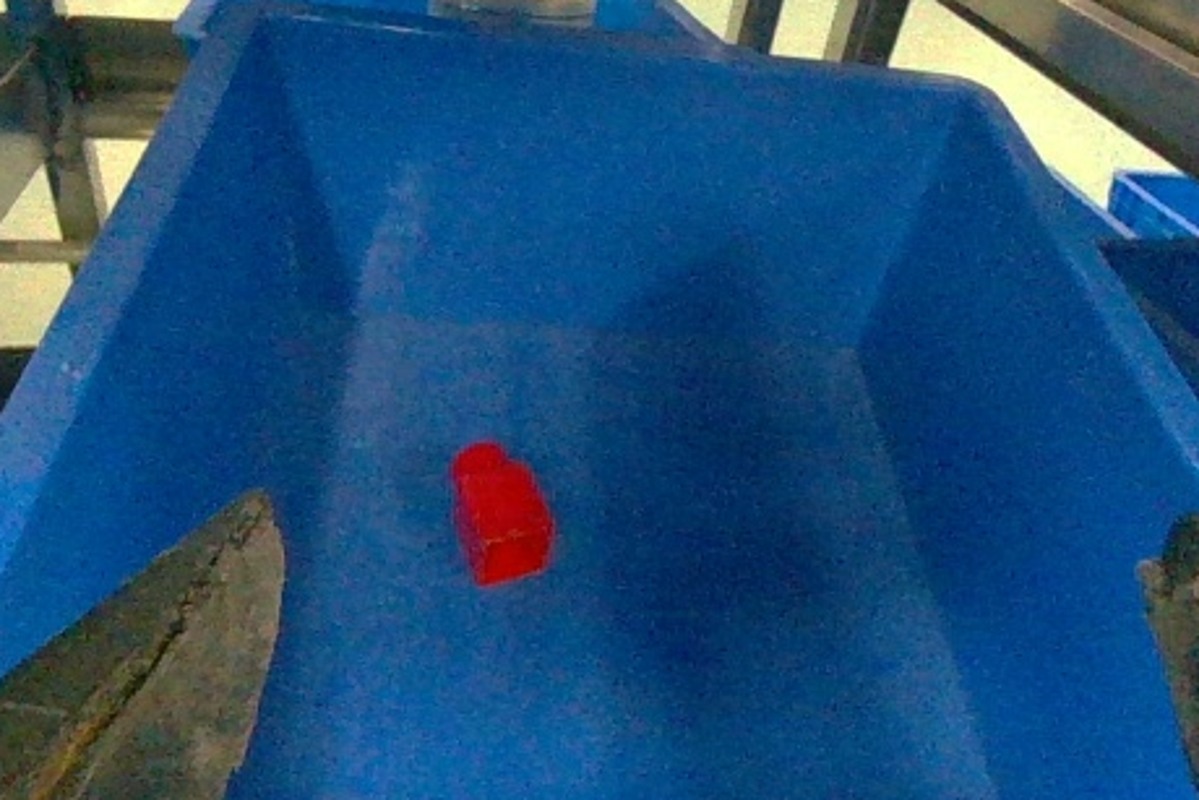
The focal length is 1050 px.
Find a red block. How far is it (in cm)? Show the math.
Pixel: (501, 514)
Endpoints: (481, 440), (520, 578)
Size in the image = √((520 − 481)² + (578 − 440)²) = 143 px
Real size ≈ 6.5 cm
Distance = focal length × real size / size in the image = 1050 × 6.5 / 143 = 47.7 cm
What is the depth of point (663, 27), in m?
0.806
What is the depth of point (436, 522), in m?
0.477
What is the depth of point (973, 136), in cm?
50.7
